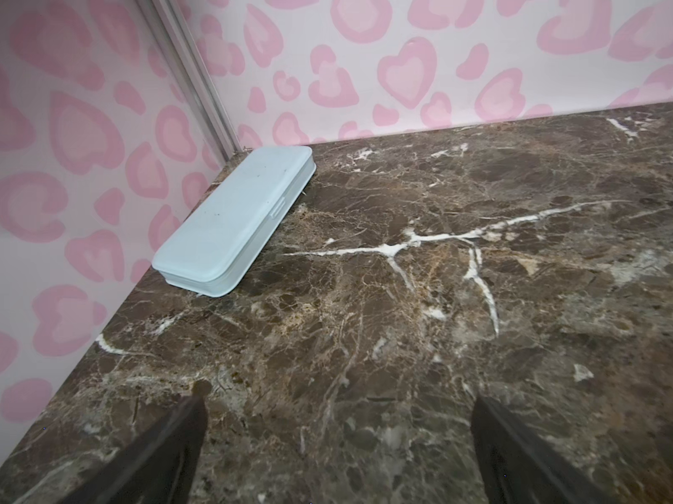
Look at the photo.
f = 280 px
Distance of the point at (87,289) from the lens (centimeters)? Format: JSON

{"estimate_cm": 29.0}

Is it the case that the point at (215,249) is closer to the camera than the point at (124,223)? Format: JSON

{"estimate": true}

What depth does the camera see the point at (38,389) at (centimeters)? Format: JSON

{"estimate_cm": 25.1}

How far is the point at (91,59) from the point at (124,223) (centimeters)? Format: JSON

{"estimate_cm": 16.2}

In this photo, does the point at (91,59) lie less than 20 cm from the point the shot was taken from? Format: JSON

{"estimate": false}

